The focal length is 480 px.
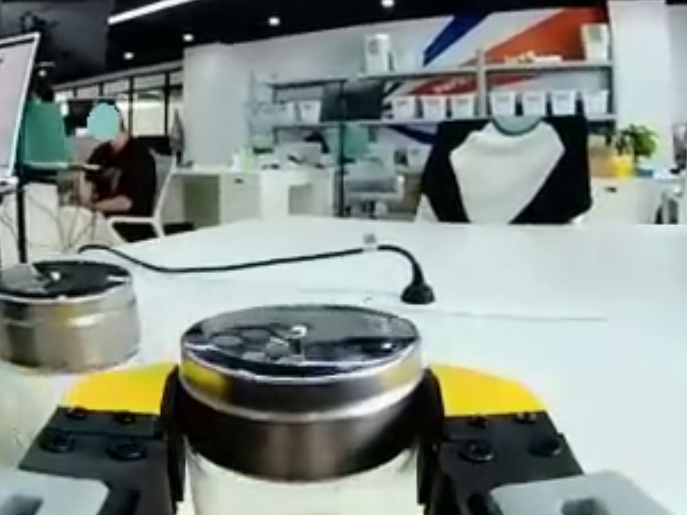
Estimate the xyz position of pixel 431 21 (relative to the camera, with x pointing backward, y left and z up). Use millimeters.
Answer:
(-4953, -1051, 2625)

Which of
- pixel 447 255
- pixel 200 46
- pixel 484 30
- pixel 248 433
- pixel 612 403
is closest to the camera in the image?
pixel 248 433

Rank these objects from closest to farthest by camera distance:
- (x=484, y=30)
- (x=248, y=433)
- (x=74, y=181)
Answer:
(x=248, y=433) → (x=74, y=181) → (x=484, y=30)

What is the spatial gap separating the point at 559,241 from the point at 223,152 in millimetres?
5155

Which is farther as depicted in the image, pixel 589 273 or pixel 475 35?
pixel 475 35

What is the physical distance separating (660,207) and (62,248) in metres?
3.132

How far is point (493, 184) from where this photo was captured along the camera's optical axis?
1.140m

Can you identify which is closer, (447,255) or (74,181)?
(447,255)

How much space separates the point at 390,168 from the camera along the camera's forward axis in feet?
14.836

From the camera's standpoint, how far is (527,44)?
14.811 ft

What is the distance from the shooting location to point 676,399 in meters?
0.259

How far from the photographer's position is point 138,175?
2298 millimetres

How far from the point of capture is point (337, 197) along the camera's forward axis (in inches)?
160.84

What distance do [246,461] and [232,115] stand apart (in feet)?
18.844

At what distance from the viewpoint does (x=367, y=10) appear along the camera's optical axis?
510.0 centimetres

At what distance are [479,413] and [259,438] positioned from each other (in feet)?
0.135

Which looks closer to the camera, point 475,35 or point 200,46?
point 475,35

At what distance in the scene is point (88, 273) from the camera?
14.9cm

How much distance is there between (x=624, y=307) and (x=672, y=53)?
16.062 ft

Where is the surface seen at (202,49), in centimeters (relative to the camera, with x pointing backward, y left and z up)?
(-527.6, 170.6, 248.8)

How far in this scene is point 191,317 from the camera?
463 mm

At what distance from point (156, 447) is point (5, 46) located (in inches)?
33.10

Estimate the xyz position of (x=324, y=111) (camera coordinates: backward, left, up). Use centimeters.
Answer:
(-397.3, 16.0, 124.2)
